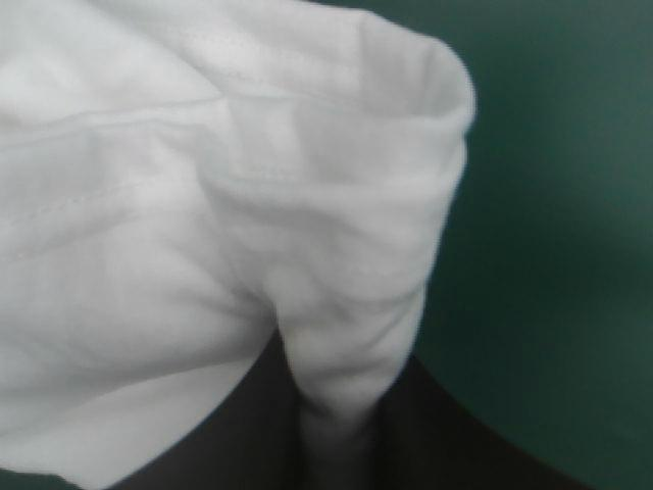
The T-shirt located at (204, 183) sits 12.5 cm from the camera.
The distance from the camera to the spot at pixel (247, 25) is 12.7 cm.
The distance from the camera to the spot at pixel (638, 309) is 11.4 cm.
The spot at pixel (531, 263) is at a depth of 11.8 cm.
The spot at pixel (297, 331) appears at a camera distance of 10.0 cm.
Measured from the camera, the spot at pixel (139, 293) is 12.6 cm away.
